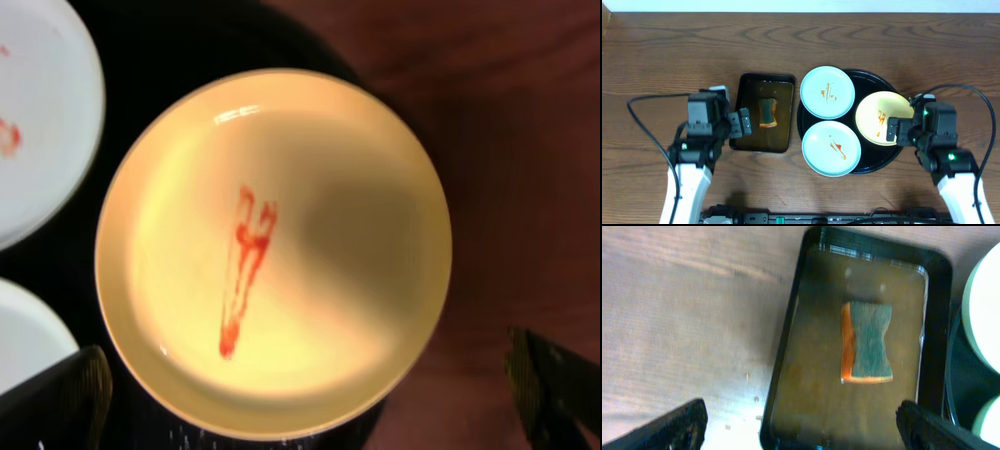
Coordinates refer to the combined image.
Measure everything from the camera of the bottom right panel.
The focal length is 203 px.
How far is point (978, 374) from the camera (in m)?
0.262
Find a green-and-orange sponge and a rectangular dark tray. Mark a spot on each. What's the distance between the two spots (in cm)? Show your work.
Green-and-orange sponge: pixel (867, 342), depth ~ 23.1 cm
Rectangular dark tray: pixel (789, 350), depth ~ 25.1 cm
Offset in the image plane ~ 9.2 cm
Depth offset = 25.1 - 23.1 = 2.0 cm
Distance = sqrt(offset in the image plane**2 + depth offset**2) = sqrt(9.2**2 + 2.0**2) = 9.4 cm
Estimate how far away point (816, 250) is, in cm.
27.1
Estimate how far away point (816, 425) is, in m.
0.242
